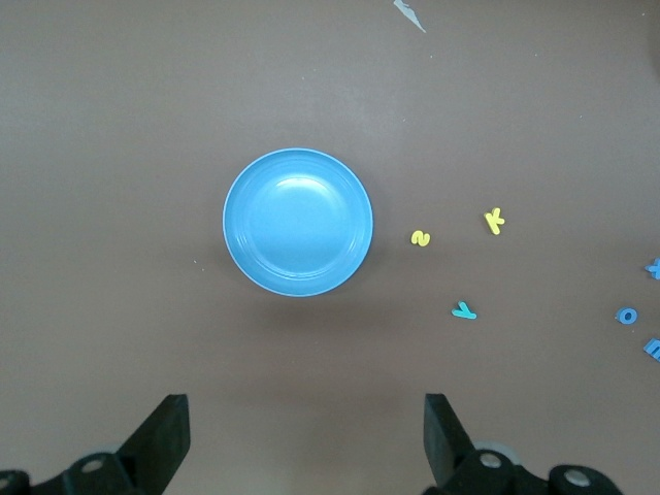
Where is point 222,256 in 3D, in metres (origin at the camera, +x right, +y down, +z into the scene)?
(-0.156, 0.006, 0.561)

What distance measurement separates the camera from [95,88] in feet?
1.70

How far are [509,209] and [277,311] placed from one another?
35.6cm

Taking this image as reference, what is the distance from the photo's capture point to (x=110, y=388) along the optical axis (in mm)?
600

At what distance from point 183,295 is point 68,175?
0.22 meters

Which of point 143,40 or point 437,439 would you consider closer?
point 437,439

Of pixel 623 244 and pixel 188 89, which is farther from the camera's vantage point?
pixel 623 244

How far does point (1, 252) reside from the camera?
0.56m

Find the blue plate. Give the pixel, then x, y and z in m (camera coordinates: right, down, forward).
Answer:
[299,223], at (-0.046, -0.039, 0.547)

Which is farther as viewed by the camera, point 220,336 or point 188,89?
point 220,336

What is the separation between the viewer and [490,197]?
0.55 metres

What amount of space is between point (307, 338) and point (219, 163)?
0.28 metres

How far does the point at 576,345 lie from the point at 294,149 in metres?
0.50

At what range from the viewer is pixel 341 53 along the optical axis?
51.1 centimetres

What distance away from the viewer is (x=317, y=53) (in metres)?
0.51

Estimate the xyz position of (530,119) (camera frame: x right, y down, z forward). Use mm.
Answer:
(262, -176, 527)

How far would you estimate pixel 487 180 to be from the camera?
0.54 m

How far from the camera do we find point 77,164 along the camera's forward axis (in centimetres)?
53.6
